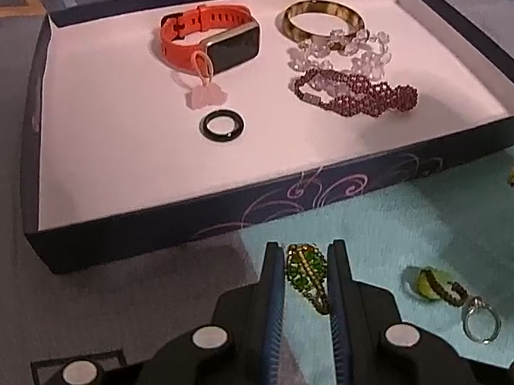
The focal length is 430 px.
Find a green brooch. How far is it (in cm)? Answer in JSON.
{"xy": [308, 269], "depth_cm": 12.3}
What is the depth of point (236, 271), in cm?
17.1
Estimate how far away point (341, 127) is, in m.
0.238
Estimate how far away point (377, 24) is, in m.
0.327
